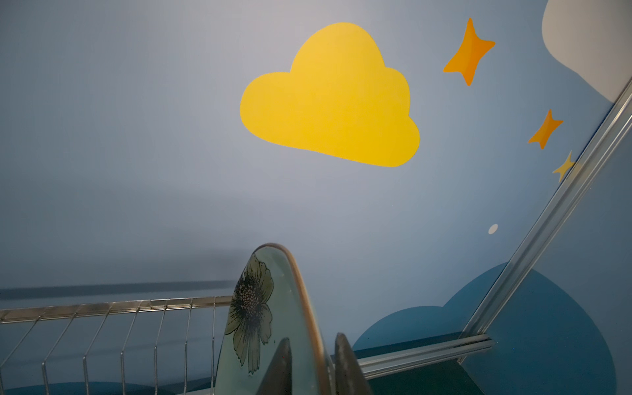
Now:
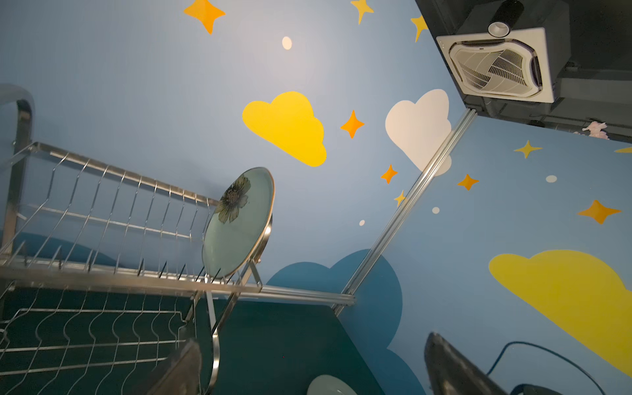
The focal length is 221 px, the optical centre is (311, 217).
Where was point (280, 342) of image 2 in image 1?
out of view
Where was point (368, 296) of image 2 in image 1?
[519, 340]
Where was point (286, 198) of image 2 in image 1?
[357, 234]
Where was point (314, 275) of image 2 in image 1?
[420, 321]
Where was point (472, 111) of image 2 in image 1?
out of view
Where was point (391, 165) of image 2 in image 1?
[551, 111]
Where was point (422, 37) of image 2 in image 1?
out of view
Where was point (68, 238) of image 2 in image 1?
[60, 381]
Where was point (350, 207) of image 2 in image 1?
[471, 211]
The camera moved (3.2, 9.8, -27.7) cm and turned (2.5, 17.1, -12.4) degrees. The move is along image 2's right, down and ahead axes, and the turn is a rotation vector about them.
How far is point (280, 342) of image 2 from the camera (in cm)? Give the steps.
In image 1: out of view, so can't triangulate
Depth by eye ≈ 70.3 cm
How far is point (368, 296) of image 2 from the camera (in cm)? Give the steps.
In image 1: (519, 340)
Lens distortion: small, but non-square pixels can throw off triangulation
Depth by eye ≈ 97.2 cm
